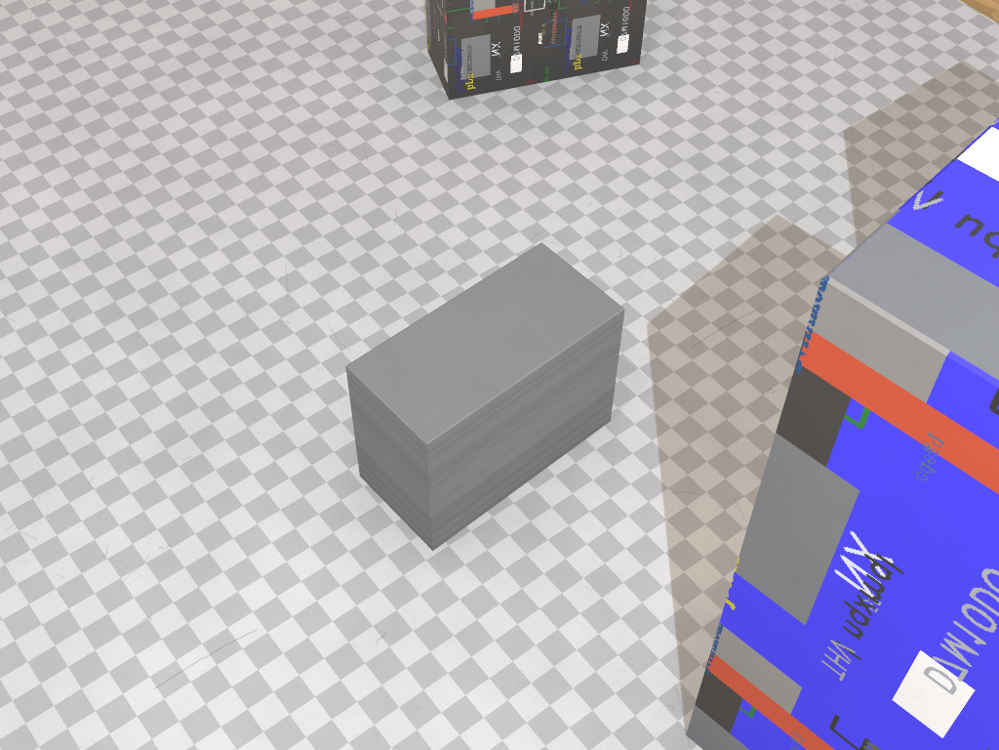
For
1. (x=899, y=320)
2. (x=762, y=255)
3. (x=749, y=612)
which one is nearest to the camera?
(x=899, y=320)

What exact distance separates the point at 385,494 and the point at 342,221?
14.2 cm

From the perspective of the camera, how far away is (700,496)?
454 mm

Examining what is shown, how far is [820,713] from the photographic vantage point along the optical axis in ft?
1.086

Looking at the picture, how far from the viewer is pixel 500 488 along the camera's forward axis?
1.458 feet

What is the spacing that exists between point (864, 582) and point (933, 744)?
4.9 centimetres

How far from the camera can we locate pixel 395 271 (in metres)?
0.520

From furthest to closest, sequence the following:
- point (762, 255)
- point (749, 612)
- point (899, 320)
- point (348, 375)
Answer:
point (762, 255) → point (348, 375) → point (749, 612) → point (899, 320)

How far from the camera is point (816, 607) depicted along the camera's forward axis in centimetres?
30.4

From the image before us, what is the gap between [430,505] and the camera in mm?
416

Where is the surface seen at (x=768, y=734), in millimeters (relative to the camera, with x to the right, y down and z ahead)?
(74, 99, 358)

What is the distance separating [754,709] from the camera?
0.356 metres

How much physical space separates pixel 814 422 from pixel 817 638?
0.072m

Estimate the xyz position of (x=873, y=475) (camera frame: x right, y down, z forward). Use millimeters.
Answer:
(75, 20, 261)

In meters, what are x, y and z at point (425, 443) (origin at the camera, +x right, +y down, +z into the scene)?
(-0.022, 0.021, 0.391)

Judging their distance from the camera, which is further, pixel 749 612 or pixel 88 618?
pixel 88 618

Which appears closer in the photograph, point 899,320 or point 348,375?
point 899,320

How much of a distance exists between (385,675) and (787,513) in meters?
0.169

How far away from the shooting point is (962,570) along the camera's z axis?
10.17 inches

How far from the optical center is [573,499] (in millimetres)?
452

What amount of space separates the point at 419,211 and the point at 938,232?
12.63 inches

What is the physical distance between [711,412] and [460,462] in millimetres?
112
